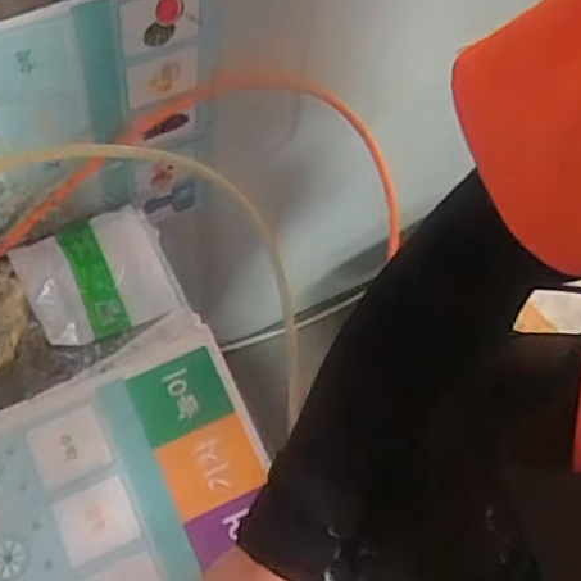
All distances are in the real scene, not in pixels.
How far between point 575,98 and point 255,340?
124.6 centimetres

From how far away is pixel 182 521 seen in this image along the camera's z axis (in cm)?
69.9

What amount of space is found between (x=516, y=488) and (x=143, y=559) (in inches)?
13.66

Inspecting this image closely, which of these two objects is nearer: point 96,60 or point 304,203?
point 96,60

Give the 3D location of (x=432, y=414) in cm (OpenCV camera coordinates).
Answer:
(9.5, 8.3, 51.9)

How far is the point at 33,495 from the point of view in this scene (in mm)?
688

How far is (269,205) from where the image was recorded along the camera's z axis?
1096mm

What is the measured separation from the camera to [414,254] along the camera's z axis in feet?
1.65

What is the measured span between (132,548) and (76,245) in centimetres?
30.7

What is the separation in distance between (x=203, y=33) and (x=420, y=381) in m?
0.34

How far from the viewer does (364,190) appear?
1.20m

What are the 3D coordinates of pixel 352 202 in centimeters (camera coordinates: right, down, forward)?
(10.0, -14.4, 122.1)

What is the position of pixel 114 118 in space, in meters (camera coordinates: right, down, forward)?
(-0.160, -0.157, 0.670)

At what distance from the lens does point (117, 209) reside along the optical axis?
806mm

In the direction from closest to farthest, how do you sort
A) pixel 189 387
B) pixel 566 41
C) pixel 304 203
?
pixel 566 41
pixel 189 387
pixel 304 203

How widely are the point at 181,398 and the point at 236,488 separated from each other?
100mm

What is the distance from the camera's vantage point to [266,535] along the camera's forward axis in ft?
1.52

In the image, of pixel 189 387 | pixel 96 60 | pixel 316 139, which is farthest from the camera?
pixel 316 139

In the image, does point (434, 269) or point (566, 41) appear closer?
point (566, 41)

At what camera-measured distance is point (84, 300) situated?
755 millimetres

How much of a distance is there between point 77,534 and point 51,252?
279mm

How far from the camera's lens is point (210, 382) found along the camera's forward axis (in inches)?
29.07

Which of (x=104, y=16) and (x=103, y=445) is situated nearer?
(x=104, y=16)
